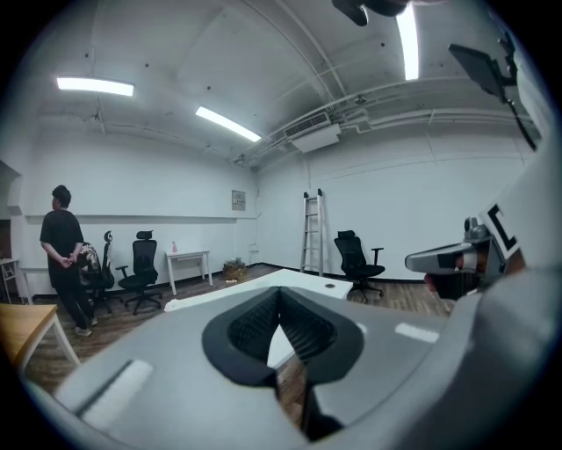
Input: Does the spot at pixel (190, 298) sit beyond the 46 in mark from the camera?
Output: no
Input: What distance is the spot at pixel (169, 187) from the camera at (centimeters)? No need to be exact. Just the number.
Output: 209
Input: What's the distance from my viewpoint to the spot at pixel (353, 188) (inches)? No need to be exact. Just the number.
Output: 87
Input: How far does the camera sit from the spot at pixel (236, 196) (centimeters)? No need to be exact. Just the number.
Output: 328
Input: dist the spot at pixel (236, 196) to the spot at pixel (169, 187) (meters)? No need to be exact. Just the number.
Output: 1.56
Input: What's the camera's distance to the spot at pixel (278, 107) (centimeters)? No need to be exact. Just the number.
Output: 197
